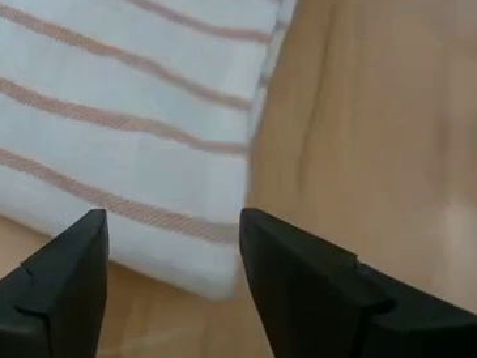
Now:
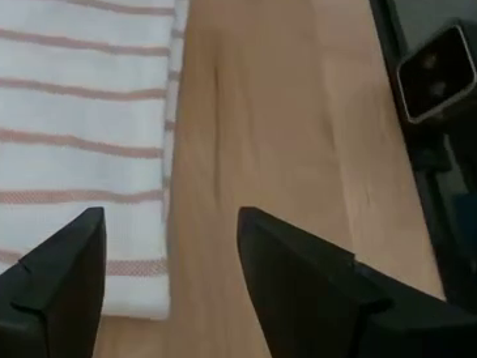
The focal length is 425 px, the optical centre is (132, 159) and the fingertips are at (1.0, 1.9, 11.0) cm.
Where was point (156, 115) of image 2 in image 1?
[253, 62]
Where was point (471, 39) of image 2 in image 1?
out of view
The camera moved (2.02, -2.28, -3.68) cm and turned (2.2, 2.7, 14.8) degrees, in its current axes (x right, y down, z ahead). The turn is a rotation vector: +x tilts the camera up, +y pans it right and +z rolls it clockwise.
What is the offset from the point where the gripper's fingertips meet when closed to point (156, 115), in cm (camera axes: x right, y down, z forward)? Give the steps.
Match in image 1: (253, 62)
Lens distortion: small
Corrected for the turn = (253, 62) rotated by (-2.2, -2.7, -14.8) degrees = (205, 55)
Shift in y = 55 - 115 = -60 px
Pixels from centre = 55 - 159 = -104 px
Depth = (focal length × move down - pixels from centre × move ahead) / shift = (425 × (-2.28) - (-104) × (-3.68)) / (-60) = (-969 - 382.72) / (-60) = -1351.72 / (-60) = 22.5 cm
Right of the camera = (x - centre x) × depth / focal length = (156 - 132) × 22.5 / 425 = 1.3 cm
Down from the camera = (y - centre y) × depth / focal length = (115 - 159) × 22.5 / 425 = -2.3 cm
From the fingertips = (right, down, depth) - fingertips = (1.3, -2.3, 22.5) - (1.0, 1.9, 11.0) = (0.3, -4.2, 11.5) cm
Between the fingers? no
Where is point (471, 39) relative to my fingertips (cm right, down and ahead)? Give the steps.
Match in image 1: out of view, so can't triangulate
Depth ≈ 21.2 cm
Right of the camera ≈ 17.1 cm
Down from the camera ≈ -6.0 cm
From the fingertips = (right, down, depth) - fingertips = (17.1, -6.0, 21.2) - (1.0, 1.9, 11.0) = (16.1, -7.9, 10.2) cm
Between the fingers? no
